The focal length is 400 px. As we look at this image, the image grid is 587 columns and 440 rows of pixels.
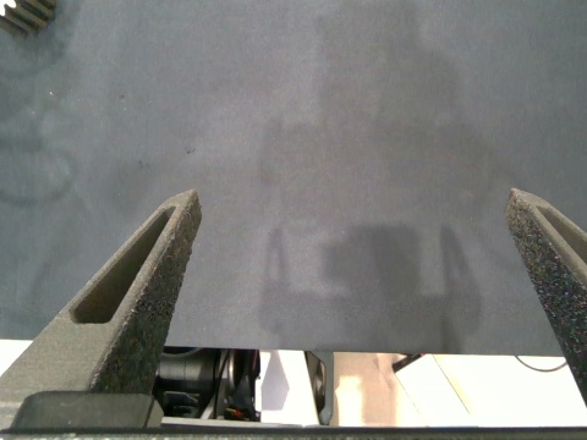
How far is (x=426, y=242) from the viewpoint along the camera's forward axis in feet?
0.77

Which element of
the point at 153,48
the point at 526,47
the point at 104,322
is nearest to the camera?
the point at 104,322

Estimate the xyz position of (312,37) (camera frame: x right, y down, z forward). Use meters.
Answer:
(0.012, -0.113, 0.245)

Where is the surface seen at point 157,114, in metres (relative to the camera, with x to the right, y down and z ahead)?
(-0.087, -0.068, 0.260)

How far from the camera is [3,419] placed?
6.5 centimetres

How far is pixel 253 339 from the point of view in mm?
249

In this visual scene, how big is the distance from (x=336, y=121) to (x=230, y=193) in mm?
80

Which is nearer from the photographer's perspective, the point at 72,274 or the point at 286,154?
the point at 286,154

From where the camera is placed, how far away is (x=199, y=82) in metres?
0.26

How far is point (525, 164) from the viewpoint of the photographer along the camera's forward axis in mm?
225

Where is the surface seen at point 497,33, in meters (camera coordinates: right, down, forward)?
(0.121, -0.111, 0.228)

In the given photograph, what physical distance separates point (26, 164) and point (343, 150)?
21.1 centimetres

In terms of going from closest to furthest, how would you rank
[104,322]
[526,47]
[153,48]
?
[104,322] < [526,47] < [153,48]

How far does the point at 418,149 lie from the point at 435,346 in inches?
4.66

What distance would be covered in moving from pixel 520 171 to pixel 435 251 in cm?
6.8

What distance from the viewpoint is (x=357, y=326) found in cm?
23.9

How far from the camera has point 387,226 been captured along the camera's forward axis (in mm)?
237

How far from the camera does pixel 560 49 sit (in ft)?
0.73

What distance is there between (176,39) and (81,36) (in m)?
0.07

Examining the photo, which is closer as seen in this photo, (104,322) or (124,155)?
(104,322)

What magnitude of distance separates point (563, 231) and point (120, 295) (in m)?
0.11

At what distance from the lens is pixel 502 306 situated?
0.23 meters

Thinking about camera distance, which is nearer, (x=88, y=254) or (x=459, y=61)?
(x=459, y=61)
